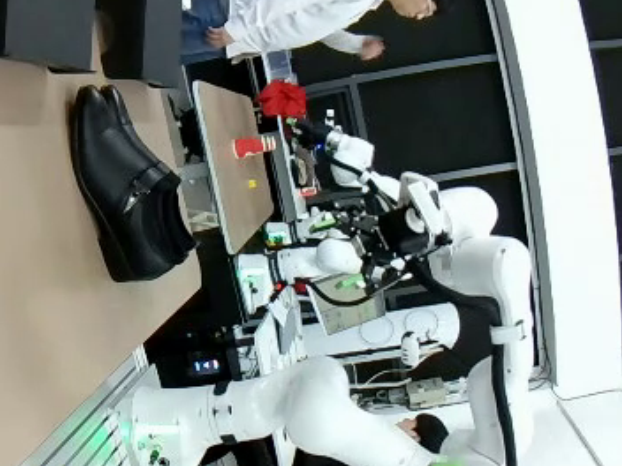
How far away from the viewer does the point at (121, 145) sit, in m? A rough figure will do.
The point at (121, 145) appears at a camera distance of 0.81 m.
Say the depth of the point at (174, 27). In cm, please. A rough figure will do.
In camera coordinates, the point at (174, 27) has a depth of 107 cm.
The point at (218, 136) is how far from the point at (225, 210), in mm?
The point at (225, 210) and the point at (218, 136) are 269 mm apart.
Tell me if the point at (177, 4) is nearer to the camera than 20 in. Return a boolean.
False
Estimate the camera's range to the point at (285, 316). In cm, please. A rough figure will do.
From the lens, the point at (285, 316) is about 261 cm away.
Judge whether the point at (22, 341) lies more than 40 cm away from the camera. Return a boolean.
True
